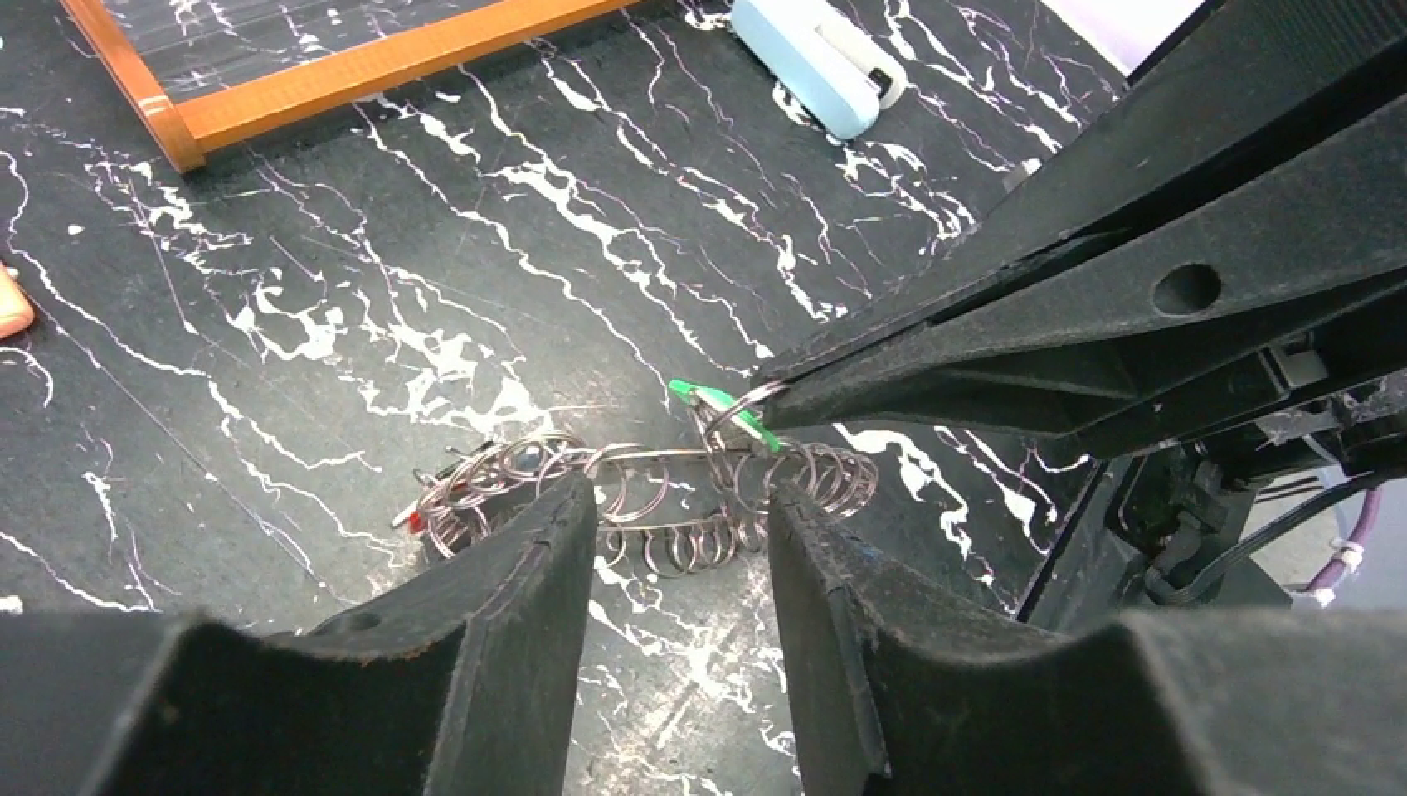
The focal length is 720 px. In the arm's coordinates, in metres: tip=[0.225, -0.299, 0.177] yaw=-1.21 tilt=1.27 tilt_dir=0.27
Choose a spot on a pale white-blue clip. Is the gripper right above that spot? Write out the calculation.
Pale white-blue clip: pixel (823, 57)
Going straight down, the gripper lands at: (571, 588)
Gap right in the image ≈ 0.118 m
Gap up in the image ≈ 0.289 m
Image right, in the arm's axes = (cos(yaw), sin(yaw)) = (cos(-1.21), sin(-1.21)) = (0.353, -0.936)
Image up, in the arm's axes = (-sin(yaw), cos(yaw)) = (0.936, 0.353)
Move = gap right × image right + gap up × image up = 0.118 × (0.353, -0.936) + 0.289 × (0.936, 0.353) = (0.312, -0.008) m
Target = tip + move = (0.225, -0.299) + (0.312, -0.008) = (0.537, -0.307) m
Length of the move = √(0.312² + (-0.008)²) = 0.312 m
Lined up (within 0.02 m)? 0.312 ≥ 0.02, so no
